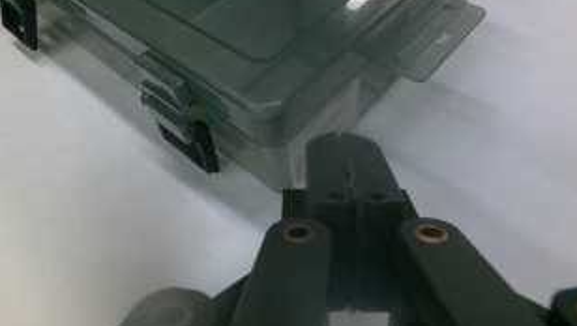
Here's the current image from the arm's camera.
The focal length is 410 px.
> Depth of the point at [349, 30] from the viewer? Answer in a sentence.
The estimated depth of the point at [349, 30] from the camera is 11.4 cm.
> How far off is the point at [201, 156] from whoever took this picture? Answer in a sentence.
The picture puts the point at [201, 156] at a depth of 13.3 cm.
> Work out how far the point at [29, 216] is from the camera's viewpoint. Answer in a sentence.
The distance between the camera and the point at [29, 216] comes out to 14.3 cm.
> How far is the point at [158, 182] away from the point at [433, 248]? Answer in a sentence.
In the real scene, the point at [158, 182] and the point at [433, 248] are separated by 10.6 cm, point to point.
> Can you see whether the point at [433, 248] or the point at [398, 36] is farther from the camera? Answer in a sentence.
Between the point at [433, 248] and the point at [398, 36], the greater distance from the camera belongs to the point at [398, 36].
> What's the distance to the point at [399, 150] from the camera position? Answer in a sentence.
The point at [399, 150] is at a depth of 14.1 cm.
> What's the spatial distance between the point at [349, 30] and the point at [29, 216]? Reply in plain English.
Straight-line distance, the point at [349, 30] to the point at [29, 216]: 12.3 cm.
> Please compute the straight-line distance between the point at [201, 156] and the point at [398, 36]. Answer in a sentence.
The point at [201, 156] and the point at [398, 36] sit about 7.3 cm from each other.
